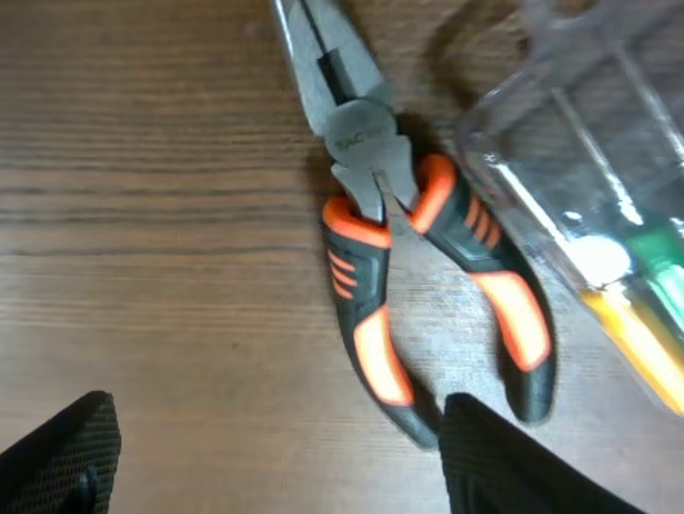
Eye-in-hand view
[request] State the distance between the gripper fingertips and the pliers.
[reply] 68 millimeters
